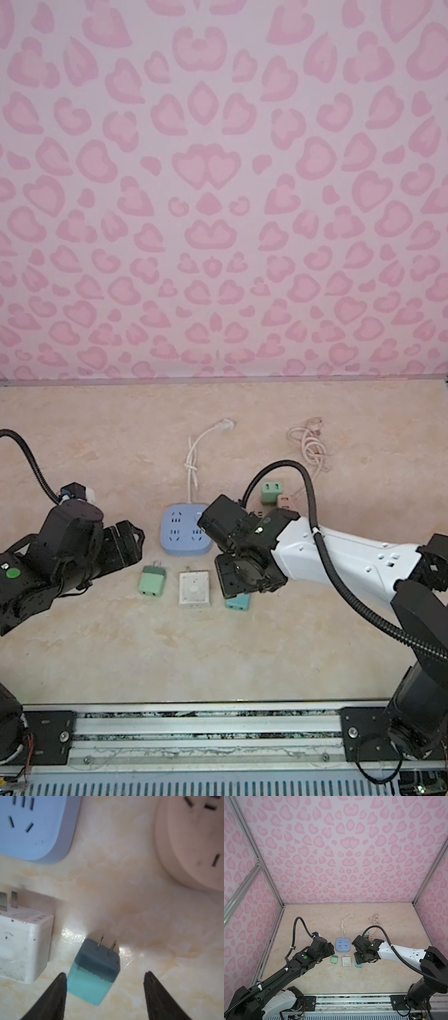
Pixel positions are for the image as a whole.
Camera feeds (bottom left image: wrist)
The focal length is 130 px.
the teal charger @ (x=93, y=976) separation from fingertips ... 2.0 centimetres.
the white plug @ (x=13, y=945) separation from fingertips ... 8.0 centimetres.
